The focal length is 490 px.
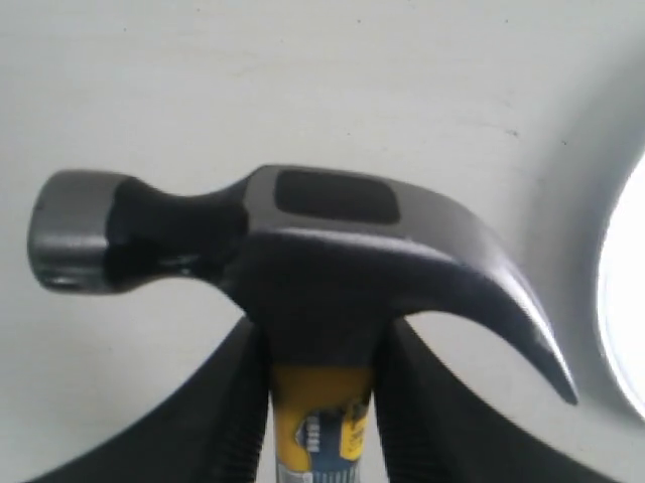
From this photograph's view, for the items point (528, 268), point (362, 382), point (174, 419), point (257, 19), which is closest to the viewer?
point (174, 419)

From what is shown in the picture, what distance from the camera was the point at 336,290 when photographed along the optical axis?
79 mm

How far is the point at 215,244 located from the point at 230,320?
158 mm

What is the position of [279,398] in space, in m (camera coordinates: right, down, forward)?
(-0.009, 0.037, 0.103)

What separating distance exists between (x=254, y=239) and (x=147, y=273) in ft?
0.061

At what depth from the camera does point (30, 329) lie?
228mm

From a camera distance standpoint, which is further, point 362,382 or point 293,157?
point 293,157

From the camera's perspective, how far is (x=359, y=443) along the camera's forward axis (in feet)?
0.373

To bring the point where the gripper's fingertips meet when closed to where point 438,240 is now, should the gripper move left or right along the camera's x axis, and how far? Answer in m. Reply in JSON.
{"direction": "right", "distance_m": 0.017}

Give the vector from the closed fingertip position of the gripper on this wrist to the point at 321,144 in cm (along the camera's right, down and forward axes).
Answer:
(-0.1, -6.3, 9.0)

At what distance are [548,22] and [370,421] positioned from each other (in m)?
0.192

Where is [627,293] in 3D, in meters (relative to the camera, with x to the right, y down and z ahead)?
(0.134, 0.033, 0.219)

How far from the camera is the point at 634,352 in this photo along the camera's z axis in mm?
224

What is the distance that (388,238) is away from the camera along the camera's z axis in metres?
0.077

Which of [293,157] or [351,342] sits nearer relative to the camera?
[351,342]

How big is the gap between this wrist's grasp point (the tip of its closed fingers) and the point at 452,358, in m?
0.132

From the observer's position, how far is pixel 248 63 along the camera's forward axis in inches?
7.98

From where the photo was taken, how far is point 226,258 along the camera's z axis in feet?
0.250

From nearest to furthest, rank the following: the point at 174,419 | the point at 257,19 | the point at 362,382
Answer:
1. the point at 174,419
2. the point at 362,382
3. the point at 257,19

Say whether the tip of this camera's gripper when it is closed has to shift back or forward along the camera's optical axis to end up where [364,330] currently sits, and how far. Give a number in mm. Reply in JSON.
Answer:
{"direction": "back", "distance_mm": 35}

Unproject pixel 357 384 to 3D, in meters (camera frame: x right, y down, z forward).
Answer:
(0.007, 0.033, 0.100)

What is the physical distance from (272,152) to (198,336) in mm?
92

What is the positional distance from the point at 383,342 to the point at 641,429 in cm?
21.3

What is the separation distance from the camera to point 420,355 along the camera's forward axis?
95mm

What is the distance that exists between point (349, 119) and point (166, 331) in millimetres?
127

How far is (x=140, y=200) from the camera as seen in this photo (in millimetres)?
80
